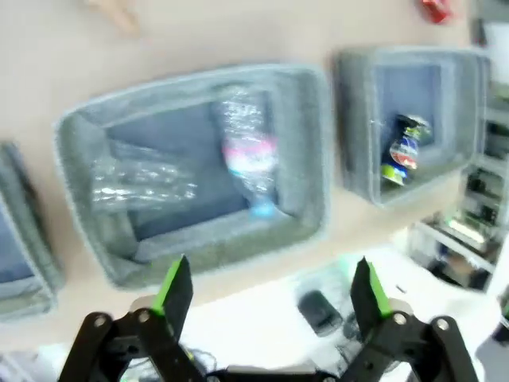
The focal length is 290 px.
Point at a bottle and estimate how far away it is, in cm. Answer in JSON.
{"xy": [250, 153], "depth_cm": 32.3}
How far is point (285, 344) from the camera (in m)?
0.78
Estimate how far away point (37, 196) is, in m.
0.30
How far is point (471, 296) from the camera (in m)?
0.47
